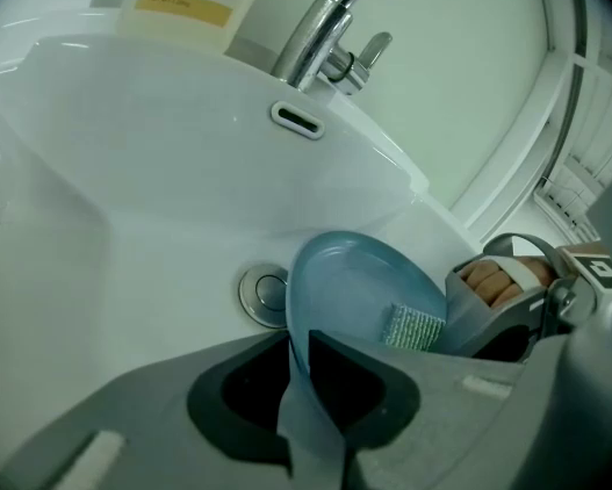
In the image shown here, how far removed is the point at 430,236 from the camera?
283 millimetres

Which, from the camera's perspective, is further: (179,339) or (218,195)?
(218,195)

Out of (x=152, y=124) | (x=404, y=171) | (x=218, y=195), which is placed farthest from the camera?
(x=404, y=171)

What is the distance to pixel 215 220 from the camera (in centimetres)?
14.4

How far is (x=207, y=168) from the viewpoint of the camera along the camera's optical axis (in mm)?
119

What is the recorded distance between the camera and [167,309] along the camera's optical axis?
90mm

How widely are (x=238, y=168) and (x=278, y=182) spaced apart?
0.039m

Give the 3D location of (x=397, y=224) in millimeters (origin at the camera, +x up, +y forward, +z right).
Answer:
(37, 306, 170)

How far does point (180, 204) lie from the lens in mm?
122

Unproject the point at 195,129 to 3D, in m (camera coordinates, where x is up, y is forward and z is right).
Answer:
(0.084, 0.099, -0.079)

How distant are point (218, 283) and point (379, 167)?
0.744ft

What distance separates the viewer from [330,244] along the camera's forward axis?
0.592 feet

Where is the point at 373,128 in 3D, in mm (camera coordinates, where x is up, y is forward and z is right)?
(202, 263, 119)

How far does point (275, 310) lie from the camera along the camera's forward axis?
0.140m

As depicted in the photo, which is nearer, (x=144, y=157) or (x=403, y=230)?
(x=144, y=157)

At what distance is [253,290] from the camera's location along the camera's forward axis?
138mm

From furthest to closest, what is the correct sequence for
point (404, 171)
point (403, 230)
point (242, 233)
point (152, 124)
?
point (403, 230), point (404, 171), point (242, 233), point (152, 124)

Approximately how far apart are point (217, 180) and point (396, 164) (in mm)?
236

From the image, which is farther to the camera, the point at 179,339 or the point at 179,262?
the point at 179,262

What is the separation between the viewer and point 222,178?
0.425 ft

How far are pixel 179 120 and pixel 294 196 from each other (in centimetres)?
12.1

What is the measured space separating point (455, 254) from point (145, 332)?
396 mm

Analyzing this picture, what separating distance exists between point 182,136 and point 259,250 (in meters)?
0.116
